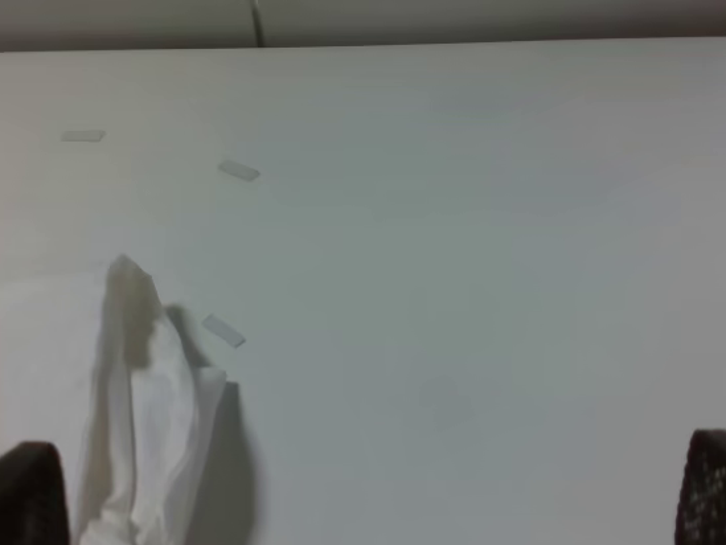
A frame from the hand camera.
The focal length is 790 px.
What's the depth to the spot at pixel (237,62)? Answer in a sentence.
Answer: The spot at pixel (237,62) has a depth from the camera of 62.4 centimeters.
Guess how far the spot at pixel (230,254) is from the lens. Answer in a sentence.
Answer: From the look of it, the spot at pixel (230,254) is 47.0 centimeters from the camera.
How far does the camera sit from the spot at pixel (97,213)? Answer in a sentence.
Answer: The range from the camera to the spot at pixel (97,213) is 50.3 centimeters.
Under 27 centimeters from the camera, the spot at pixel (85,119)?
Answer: No.
